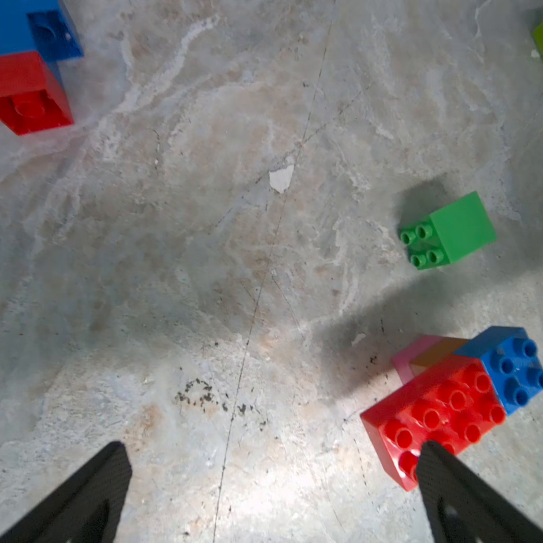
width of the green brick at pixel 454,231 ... 3.2 cm
